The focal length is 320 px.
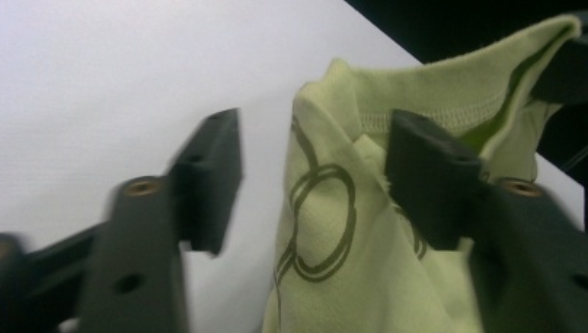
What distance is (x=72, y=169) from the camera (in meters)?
0.172

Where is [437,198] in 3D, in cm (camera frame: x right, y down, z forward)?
(3.7, 0.8, 8.2)

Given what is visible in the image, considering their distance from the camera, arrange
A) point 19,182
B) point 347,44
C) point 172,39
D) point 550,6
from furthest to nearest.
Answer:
point 550,6 → point 347,44 → point 172,39 → point 19,182

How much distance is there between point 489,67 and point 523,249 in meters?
0.077

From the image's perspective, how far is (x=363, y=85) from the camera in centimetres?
11.0

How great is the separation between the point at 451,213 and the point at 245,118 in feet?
0.618

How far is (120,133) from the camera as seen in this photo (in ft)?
0.642

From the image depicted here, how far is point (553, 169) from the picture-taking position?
396 millimetres

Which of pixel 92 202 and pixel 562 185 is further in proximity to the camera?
pixel 562 185

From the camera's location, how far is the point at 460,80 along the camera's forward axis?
114 mm

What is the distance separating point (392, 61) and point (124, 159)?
33.6cm

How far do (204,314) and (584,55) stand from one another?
18.4 centimetres

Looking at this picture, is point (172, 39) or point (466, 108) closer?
point (466, 108)

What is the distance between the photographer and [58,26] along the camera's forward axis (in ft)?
0.733

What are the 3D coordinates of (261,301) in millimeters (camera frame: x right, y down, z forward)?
(-18, 74, 172)

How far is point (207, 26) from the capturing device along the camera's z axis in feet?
0.954

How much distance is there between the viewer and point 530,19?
2.648 feet
